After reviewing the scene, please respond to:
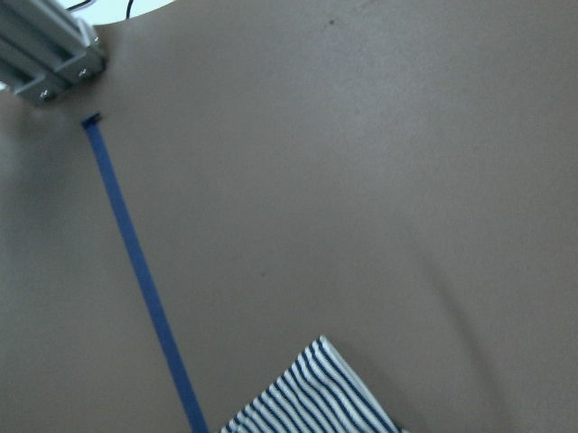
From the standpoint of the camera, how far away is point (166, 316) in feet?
0.88

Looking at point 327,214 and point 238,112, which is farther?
point 238,112

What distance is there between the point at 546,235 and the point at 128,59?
302 mm

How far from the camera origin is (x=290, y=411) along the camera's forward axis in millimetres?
240

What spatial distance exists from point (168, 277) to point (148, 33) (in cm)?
18.1

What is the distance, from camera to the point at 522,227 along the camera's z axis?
240 mm

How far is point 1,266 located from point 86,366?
99 mm

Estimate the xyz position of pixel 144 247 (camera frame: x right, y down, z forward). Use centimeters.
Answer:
(-9.7, 2.2, 27.9)

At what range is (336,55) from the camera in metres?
0.28

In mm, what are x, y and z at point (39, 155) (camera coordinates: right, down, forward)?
(-185, -44, 308)

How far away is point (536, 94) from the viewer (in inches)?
9.94

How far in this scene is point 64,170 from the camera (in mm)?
301

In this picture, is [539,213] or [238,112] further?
[238,112]

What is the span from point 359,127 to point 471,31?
0.10 m

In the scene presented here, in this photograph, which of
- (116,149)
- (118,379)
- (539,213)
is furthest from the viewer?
(116,149)

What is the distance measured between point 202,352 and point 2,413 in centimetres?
14.6

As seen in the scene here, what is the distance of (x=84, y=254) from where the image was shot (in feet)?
0.94

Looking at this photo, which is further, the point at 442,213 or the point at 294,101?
the point at 294,101

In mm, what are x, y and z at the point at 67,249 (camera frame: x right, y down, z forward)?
(-154, 24, 289)

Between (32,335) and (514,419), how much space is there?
30.2 cm

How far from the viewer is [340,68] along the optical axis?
27.8 centimetres

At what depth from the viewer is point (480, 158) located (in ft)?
0.82

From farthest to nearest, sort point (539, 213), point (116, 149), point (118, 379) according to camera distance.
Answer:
1. point (116, 149)
2. point (118, 379)
3. point (539, 213)
